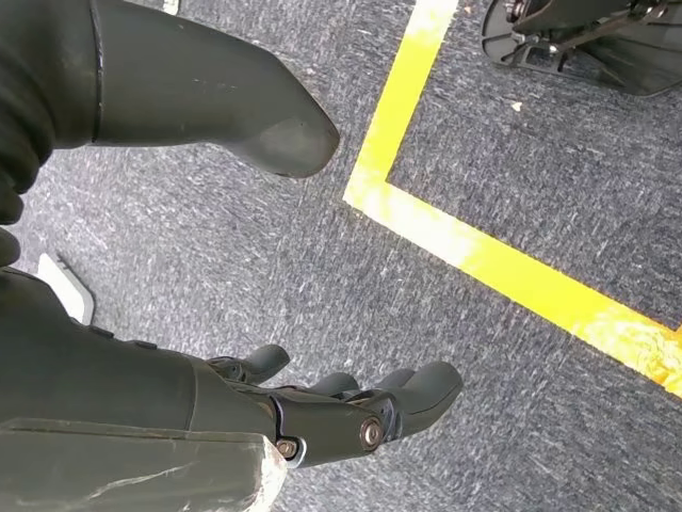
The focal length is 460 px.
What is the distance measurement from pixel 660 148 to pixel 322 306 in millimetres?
543

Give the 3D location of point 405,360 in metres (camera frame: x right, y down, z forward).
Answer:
(0.103, 0.167, 0.736)

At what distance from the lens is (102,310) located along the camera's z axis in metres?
1.323

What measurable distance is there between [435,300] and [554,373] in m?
0.189

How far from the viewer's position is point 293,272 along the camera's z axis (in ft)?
2.822

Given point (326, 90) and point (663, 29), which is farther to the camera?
point (326, 90)

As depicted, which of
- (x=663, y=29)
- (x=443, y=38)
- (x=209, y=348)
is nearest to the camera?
(x=663, y=29)

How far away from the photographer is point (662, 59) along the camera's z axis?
49.0 centimetres

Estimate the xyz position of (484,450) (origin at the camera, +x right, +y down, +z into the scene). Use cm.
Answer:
(21.1, 28.7, 67.2)

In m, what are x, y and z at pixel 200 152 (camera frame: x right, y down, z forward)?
(-0.302, -0.224, 0.986)

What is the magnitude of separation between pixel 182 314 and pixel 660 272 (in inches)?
36.84

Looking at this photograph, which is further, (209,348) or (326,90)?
(209,348)

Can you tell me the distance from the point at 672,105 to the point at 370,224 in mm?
416

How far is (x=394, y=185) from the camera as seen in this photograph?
0.716m

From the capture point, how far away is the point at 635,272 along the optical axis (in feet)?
1.771

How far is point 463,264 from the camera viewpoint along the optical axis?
0.664 meters

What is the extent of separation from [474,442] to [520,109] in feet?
1.560

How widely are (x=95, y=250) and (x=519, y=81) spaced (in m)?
1.196

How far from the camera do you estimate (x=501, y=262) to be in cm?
63.1

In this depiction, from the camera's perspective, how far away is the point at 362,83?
28.79 inches

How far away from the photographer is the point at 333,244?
2.622 ft

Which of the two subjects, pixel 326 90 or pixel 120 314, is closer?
pixel 326 90

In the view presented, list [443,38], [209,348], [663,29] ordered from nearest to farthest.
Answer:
[663,29] → [443,38] → [209,348]
